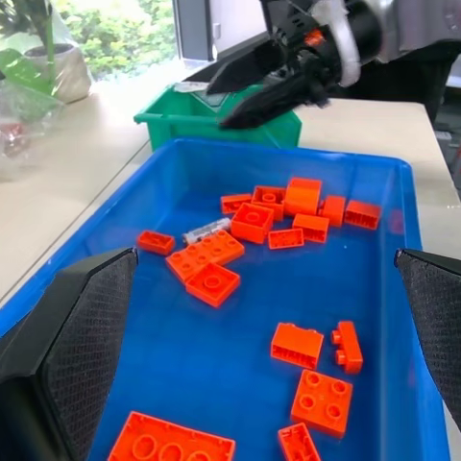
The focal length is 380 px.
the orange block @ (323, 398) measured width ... 1 inch.
